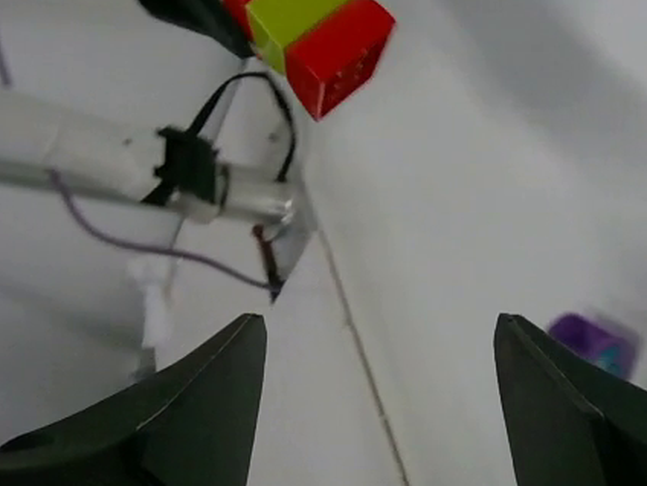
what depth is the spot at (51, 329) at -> 137.5 centimeters
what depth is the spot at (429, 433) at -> 43.8 centimeters
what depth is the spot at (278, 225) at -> 71.2 centimeters
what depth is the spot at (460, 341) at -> 42.4 centimeters
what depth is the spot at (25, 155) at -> 57.5 centimeters
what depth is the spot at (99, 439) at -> 7.9 centimeters
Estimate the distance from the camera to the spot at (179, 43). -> 94.3 centimeters
